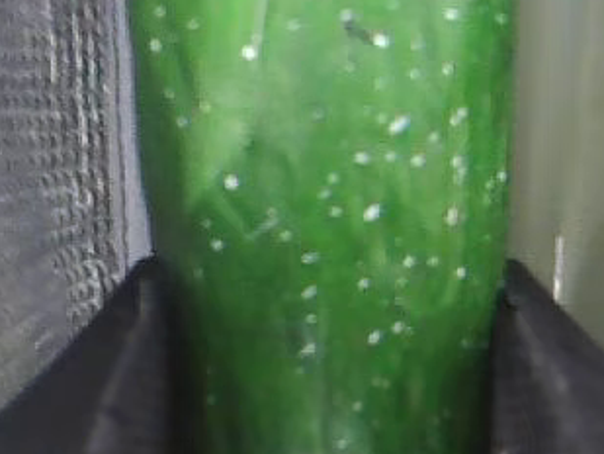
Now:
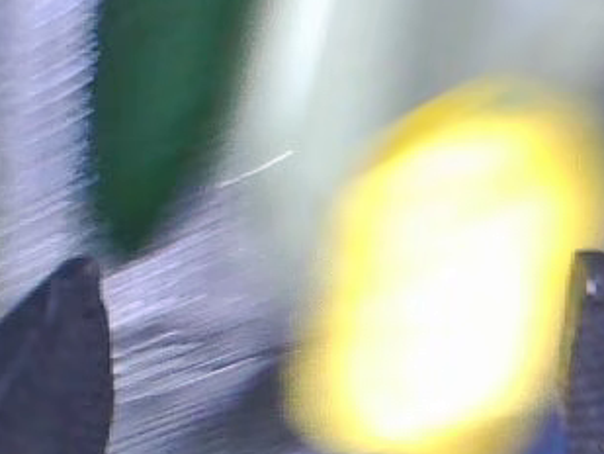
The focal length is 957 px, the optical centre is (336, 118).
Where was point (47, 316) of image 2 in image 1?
on the gripper
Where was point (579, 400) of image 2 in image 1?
on the gripper
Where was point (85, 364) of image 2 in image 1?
on the gripper
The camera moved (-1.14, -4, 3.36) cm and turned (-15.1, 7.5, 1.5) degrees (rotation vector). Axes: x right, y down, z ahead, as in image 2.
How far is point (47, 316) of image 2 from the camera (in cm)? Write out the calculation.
In image 1: it moves with the camera, so can't triangulate
Depth by eye: about 10.2 cm
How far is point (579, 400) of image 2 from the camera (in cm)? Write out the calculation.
In image 1: it moves with the camera, so can't triangulate
Depth by eye: about 11.3 cm
